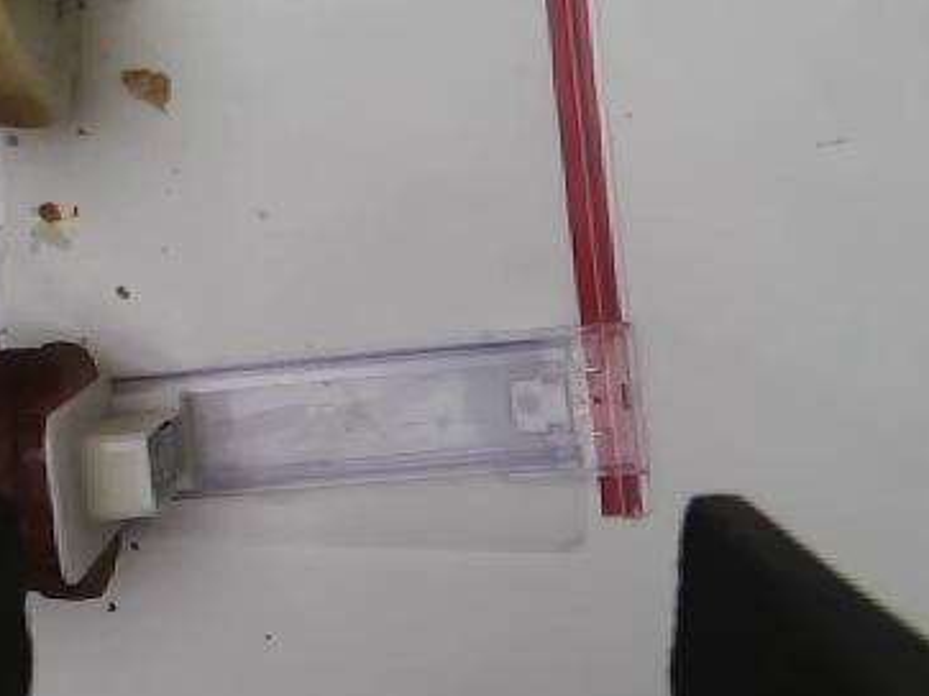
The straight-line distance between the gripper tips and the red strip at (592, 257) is 0.208 m.
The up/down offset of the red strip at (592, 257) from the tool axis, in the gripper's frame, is 0.045 m down.
